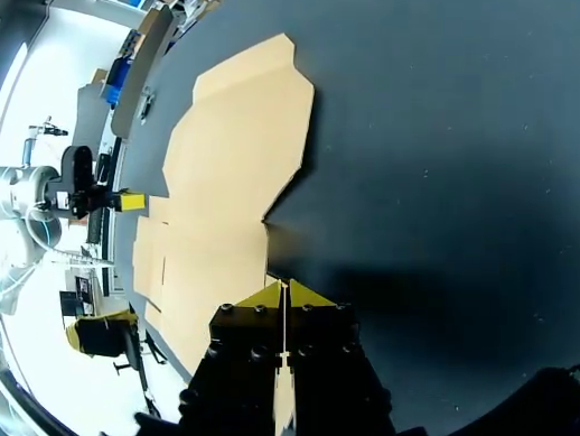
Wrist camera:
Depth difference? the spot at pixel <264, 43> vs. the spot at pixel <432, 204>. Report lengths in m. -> 0.092 meters
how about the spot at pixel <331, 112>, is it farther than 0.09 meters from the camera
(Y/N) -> Y
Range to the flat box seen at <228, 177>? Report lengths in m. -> 0.213 meters
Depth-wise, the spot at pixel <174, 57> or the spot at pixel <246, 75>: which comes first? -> the spot at pixel <246, 75>
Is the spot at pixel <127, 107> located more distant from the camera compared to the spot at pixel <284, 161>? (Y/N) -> Y
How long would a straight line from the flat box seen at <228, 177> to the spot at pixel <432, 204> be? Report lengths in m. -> 0.172 meters
